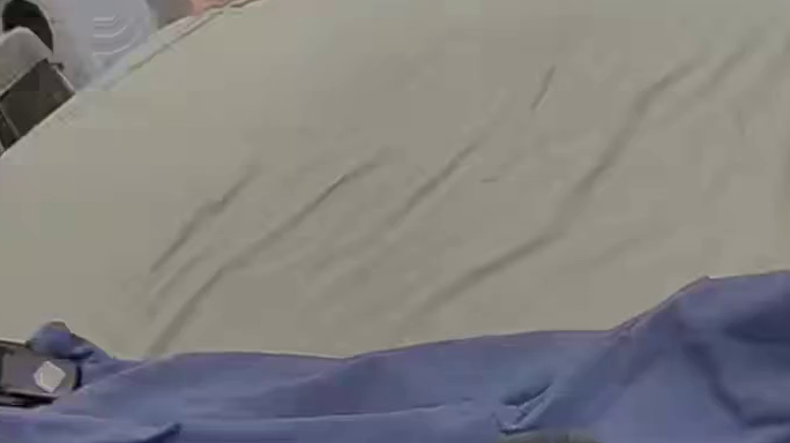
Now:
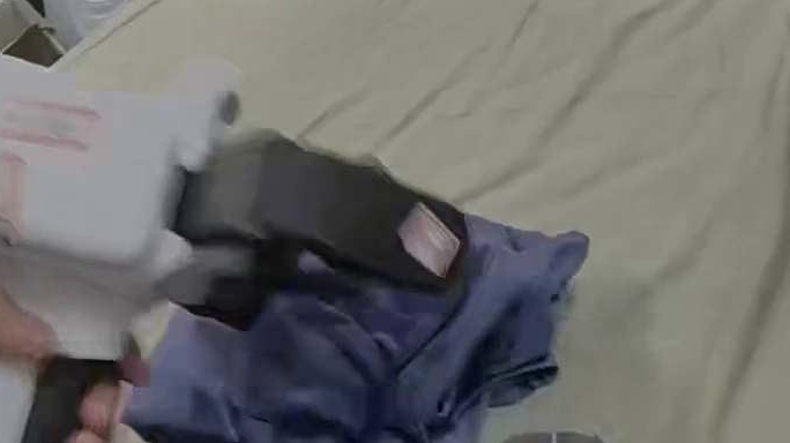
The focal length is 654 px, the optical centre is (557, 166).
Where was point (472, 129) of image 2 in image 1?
[497, 196]
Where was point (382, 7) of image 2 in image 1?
[400, 64]
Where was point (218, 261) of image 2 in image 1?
moved
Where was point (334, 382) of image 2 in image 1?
moved
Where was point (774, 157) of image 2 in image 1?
out of view
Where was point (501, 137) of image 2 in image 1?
[526, 205]
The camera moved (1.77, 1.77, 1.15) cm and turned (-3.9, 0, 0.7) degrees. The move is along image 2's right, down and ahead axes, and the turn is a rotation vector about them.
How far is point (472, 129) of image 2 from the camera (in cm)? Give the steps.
Same point in image 1: (497, 196)
Lens distortion: small
Corrected for the turn = (497, 196) rotated by (3.9, 0, -0.7) degrees = (497, 152)
Disparity in x = 497 - 472 = 25 px
Pixels from centre = 497 - 557 = -60 px
Depth = (focal length * move right - pixels from centre * move ahead) / disparity = (654 * 1.77 - (-60) * 1.15) / 25 = (1157.58 - (-69)) / 25 = 1226.58 / 25 = 49.1 cm
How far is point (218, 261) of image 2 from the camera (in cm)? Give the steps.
Same point in image 1: it moved, so can't triangulate
Depth by eye ≈ 20.8 cm
